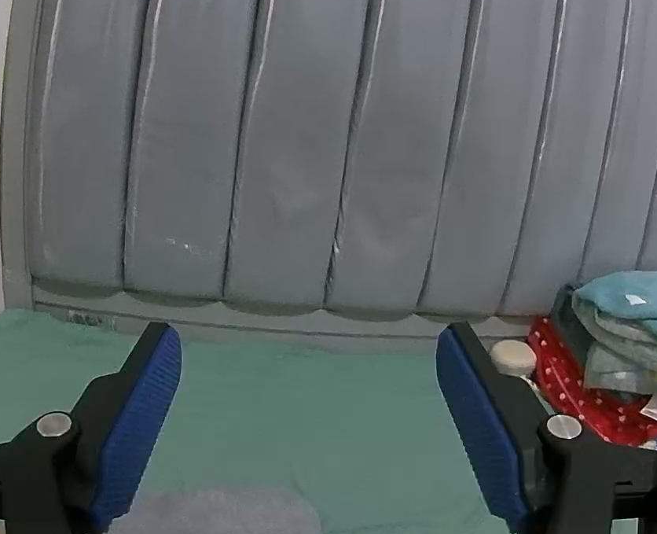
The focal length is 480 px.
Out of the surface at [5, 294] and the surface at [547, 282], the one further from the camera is the surface at [547, 282].
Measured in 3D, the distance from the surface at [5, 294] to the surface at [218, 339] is 38.7 cm.
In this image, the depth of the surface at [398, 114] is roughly 70.8 cm.
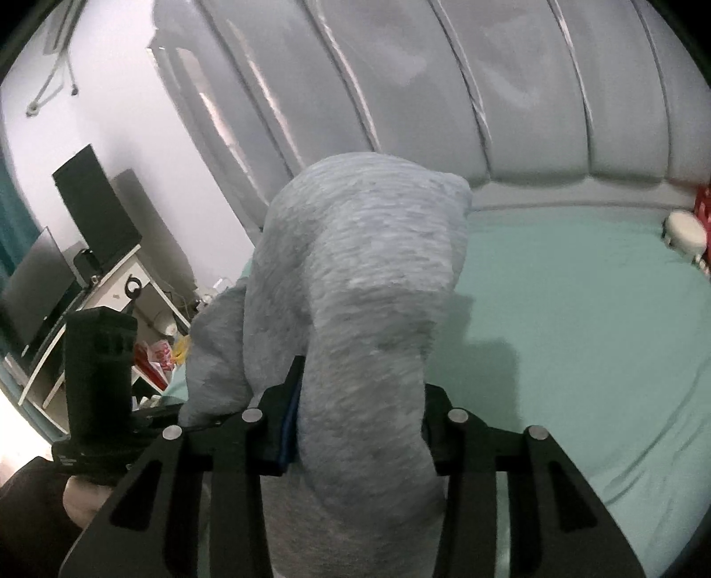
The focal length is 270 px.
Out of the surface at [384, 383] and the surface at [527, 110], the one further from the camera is the surface at [527, 110].
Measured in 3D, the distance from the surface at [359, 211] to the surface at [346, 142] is 37.5 cm.
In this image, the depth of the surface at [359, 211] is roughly 9.2 cm.
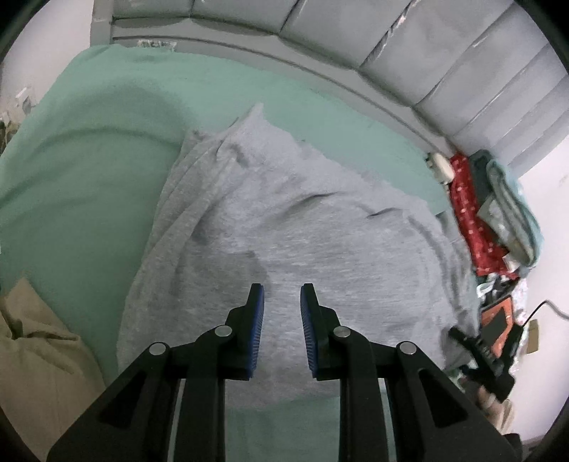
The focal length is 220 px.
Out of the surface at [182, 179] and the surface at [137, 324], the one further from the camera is the surface at [182, 179].
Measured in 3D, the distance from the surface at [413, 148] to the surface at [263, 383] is 61.6 cm.
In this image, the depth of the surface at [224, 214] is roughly 18.0 cm.
